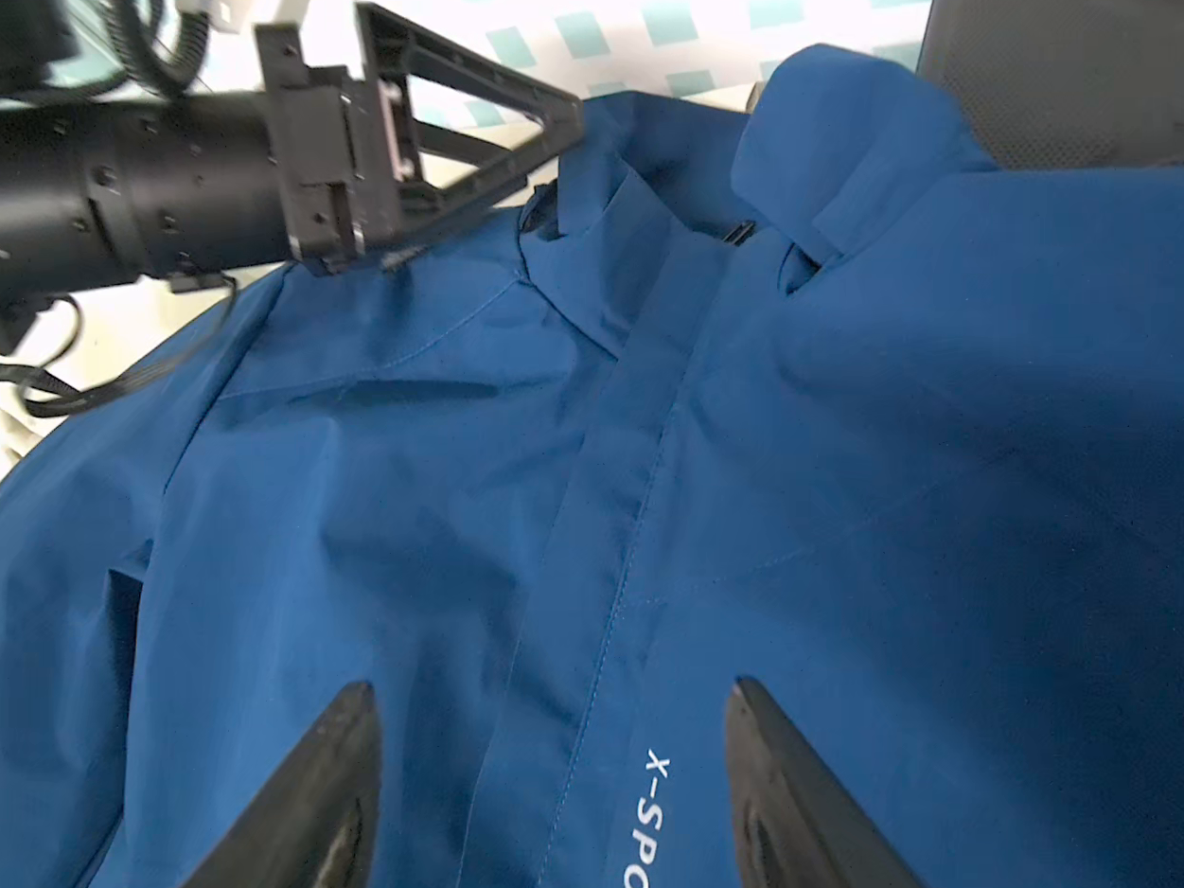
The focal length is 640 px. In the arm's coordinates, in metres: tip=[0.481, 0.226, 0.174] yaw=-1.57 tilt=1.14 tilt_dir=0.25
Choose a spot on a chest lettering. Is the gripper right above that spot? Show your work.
Chest lettering: at (644, 851)
Spot straight below the gripper: (715, 780)
Offset right in the picture ≈ -0.032 m
Offset up in the picture ≈ -0.013 m
Picture right, in the arm's axes = (cos(yaw), sin(yaw)) = (cos(-1.57), sin(-1.57)) = (0.001, -1.000)
Picture up, in the arm's axes = (-sin(yaw), cos(yaw)) = (1.000, 0.001)
Move = offset right * picture right + offset up * picture up = -0.032 * (0.001, -1.000) + (-0.013) * (1.000, 0.001) = (-0.013, 0.032) m
New position = tip + move = (0.481, 0.226) + (-0.013, 0.032) = (0.468, 0.258) m
Length of the move = sqrt((-0.013)^2 + 0.032^2) = 0.035 m
Lined up (within 0.02 m)? 0.035 >= 0.02, so no
